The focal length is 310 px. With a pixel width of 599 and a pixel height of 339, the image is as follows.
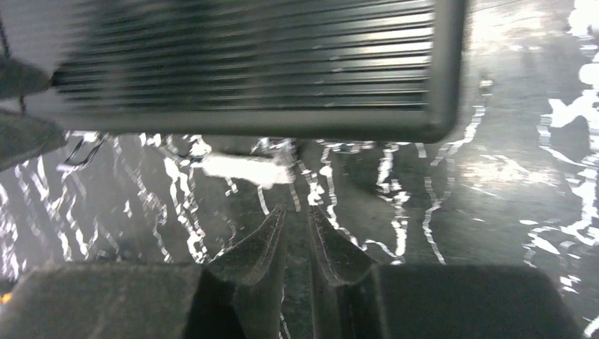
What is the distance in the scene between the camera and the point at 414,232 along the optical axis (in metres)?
0.20

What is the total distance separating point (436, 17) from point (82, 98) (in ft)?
0.68

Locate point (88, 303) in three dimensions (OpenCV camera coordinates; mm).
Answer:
(-22, 13, 31)

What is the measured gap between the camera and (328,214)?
224 millimetres

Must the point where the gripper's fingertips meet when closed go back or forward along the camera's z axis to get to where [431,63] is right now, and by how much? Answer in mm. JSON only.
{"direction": "back", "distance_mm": 31}

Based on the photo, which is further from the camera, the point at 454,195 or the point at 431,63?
the point at 454,195

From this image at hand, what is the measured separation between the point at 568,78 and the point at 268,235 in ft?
0.56

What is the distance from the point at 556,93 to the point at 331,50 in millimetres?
123

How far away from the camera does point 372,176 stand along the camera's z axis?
204 millimetres

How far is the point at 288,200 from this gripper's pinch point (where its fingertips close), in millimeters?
84

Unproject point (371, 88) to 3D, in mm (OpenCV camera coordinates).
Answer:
(30, -35, 128)

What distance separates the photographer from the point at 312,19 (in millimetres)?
130

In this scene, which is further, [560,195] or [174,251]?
[174,251]

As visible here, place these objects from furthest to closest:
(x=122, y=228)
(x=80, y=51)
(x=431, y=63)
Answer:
1. (x=122, y=228)
2. (x=80, y=51)
3. (x=431, y=63)

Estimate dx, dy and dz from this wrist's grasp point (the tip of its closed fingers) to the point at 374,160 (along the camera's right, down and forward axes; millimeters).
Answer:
(57, -25, 52)

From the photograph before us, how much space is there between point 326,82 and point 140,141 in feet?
0.68

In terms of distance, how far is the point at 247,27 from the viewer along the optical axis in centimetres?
14.1

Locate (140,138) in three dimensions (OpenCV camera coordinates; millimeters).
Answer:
(-143, -31, 273)

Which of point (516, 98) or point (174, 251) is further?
point (174, 251)

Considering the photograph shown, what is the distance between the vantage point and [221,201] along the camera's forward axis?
25.8 centimetres

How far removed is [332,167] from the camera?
8.39 inches

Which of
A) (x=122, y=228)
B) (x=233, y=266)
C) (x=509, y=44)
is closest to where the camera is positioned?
(x=233, y=266)

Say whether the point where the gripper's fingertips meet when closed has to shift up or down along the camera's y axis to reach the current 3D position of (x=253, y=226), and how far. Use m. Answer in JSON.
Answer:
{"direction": "down", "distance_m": 0.027}

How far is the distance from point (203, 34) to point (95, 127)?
104 mm

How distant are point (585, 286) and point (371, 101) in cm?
17.1

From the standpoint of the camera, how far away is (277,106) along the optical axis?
0.15m

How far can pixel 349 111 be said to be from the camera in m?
0.13
